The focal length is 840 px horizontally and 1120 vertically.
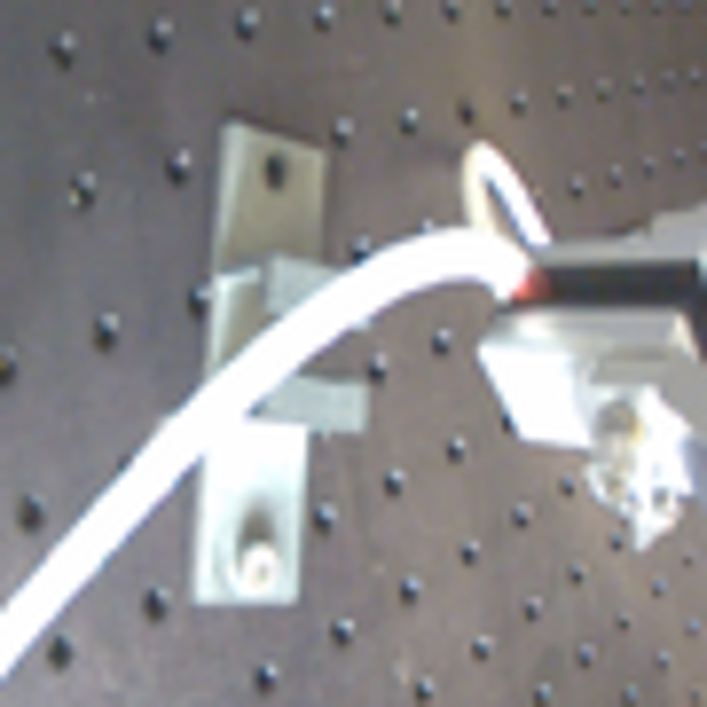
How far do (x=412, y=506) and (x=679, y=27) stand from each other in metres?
0.208

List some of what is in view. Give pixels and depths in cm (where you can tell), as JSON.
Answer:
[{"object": "metal fixture", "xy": [263, 208], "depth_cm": 20.4}, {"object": "cable", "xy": [129, 506]}]

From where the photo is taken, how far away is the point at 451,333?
0.247m

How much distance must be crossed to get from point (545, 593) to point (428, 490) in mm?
62

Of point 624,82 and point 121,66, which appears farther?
point 624,82

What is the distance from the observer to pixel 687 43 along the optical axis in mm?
335

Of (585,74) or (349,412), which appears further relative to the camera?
(585,74)

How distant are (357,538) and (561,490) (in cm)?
9.2

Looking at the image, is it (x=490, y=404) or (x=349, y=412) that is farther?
(x=490, y=404)

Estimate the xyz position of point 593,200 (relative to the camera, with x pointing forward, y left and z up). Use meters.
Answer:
(0.290, -0.086, 0.041)

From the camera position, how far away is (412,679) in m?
0.237

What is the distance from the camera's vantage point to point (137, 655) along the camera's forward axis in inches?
7.36

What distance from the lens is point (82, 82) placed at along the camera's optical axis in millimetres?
180

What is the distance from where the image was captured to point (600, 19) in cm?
29.6

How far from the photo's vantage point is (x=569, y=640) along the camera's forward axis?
281mm

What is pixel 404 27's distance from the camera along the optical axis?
23.7 cm

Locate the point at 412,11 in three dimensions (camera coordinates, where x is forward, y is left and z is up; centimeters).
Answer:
(23.9, -1.7, 7.6)

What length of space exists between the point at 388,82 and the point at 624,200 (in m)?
0.116
